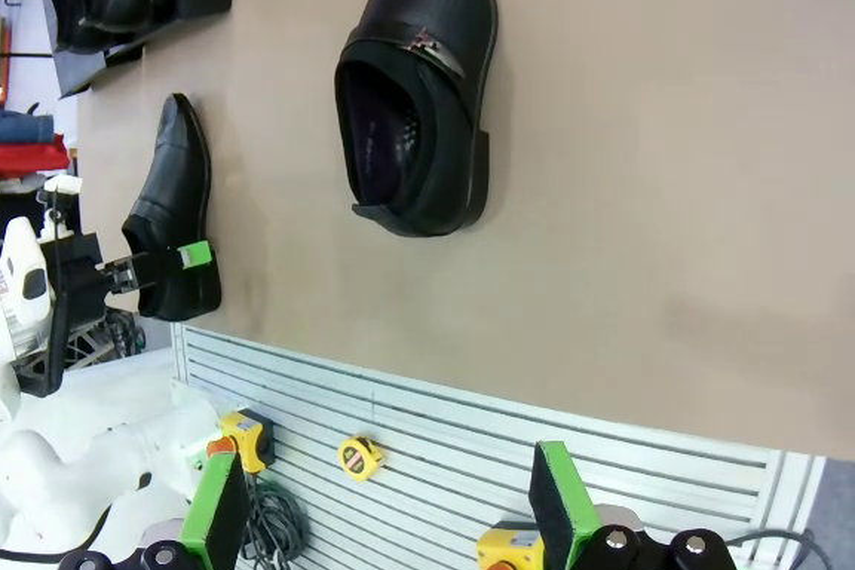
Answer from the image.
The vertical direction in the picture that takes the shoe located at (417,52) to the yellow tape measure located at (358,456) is down.
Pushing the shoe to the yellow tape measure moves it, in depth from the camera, farther
